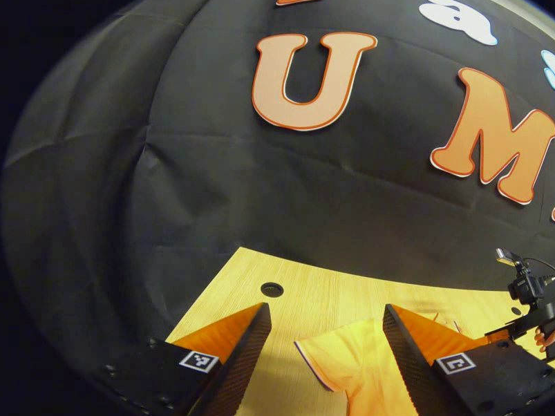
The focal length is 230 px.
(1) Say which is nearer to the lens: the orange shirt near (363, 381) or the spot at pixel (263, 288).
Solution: Closer: the orange shirt near (363, 381)
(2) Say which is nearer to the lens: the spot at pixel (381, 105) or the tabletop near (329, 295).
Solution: Closer: the spot at pixel (381, 105)
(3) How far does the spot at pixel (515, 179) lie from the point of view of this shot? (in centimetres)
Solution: About 29.2 cm.
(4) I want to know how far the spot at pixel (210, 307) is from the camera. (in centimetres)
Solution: Its depth is about 39.4 cm.
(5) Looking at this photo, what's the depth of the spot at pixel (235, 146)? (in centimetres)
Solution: 54.5 cm.
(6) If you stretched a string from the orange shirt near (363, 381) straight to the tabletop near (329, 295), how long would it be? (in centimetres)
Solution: About 25.6 cm apart.
